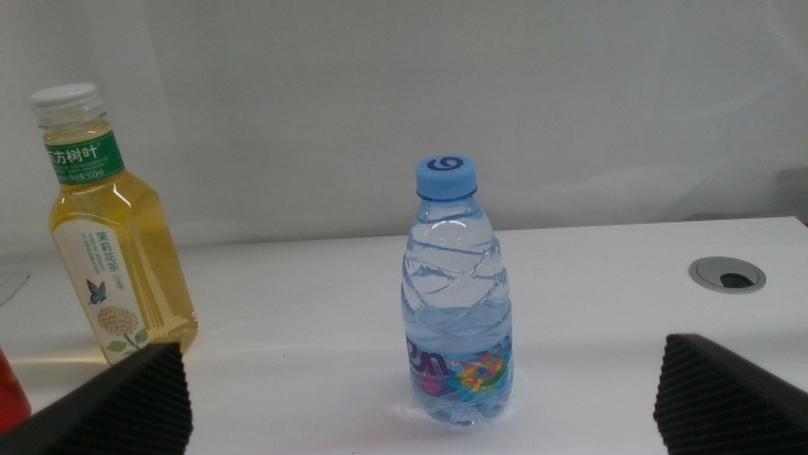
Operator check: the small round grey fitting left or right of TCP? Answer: right
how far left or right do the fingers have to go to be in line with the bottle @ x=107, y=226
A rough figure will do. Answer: left by 20 centimetres
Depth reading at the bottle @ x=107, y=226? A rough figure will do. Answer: roughly 37 centimetres
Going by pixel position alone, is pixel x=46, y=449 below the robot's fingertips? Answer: yes
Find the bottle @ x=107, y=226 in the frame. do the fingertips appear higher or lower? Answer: lower
